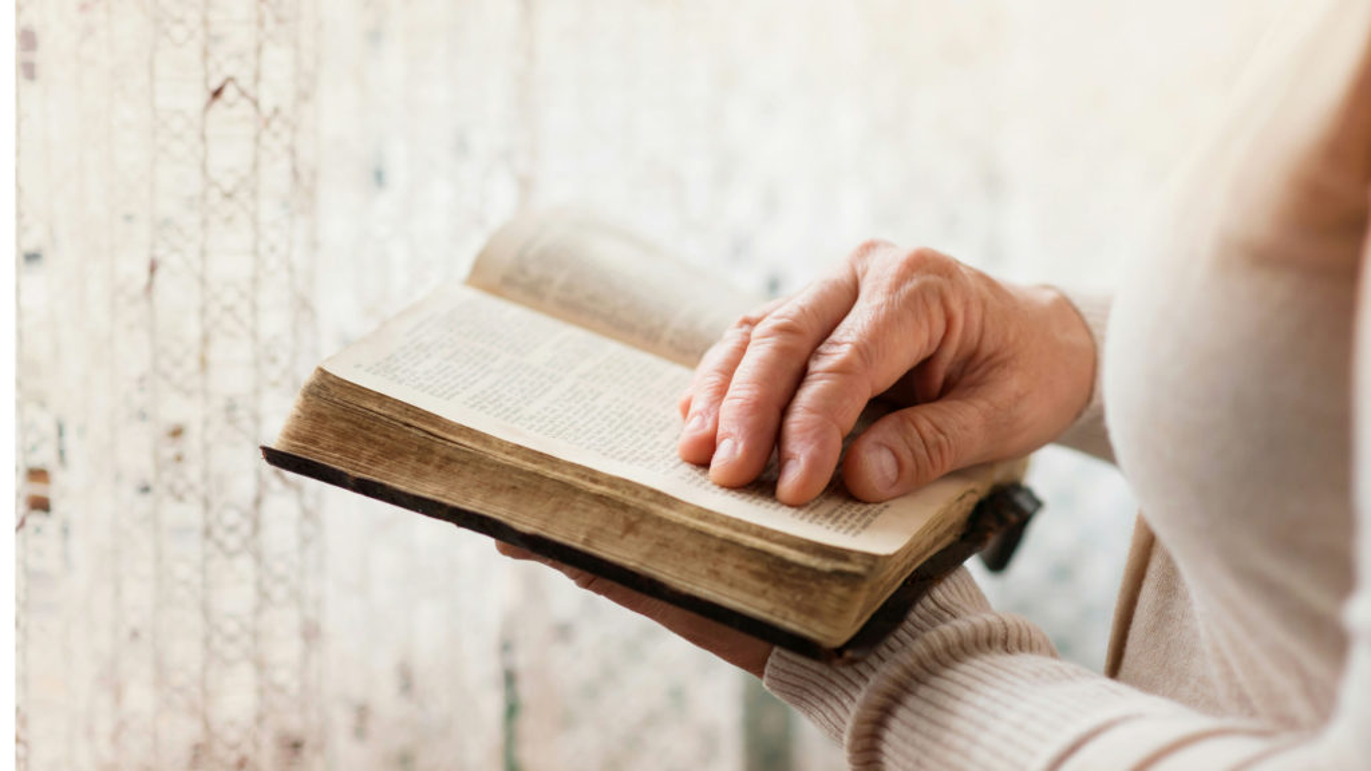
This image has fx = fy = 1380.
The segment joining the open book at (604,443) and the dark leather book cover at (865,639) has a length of 9.5 cm.
